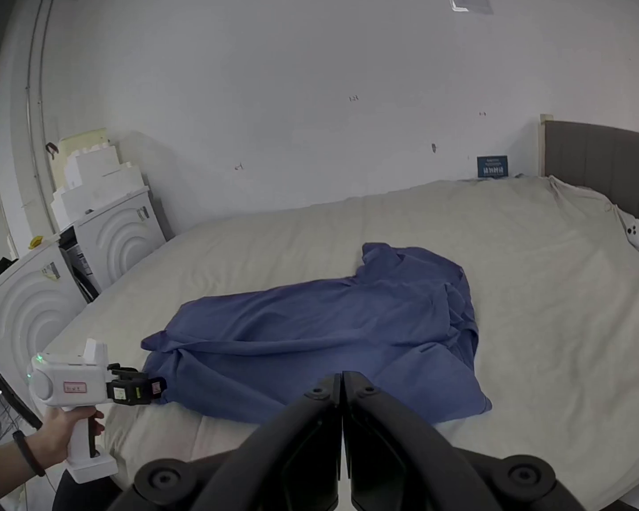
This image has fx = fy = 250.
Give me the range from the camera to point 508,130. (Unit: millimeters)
919 millimeters
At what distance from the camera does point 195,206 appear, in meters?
1.414 meters
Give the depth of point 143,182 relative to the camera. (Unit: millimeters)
1307 millimeters
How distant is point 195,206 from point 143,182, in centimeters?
40.3 centimeters
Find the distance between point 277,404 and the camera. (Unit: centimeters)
29.3 centimeters
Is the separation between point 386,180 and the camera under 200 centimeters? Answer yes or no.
Yes
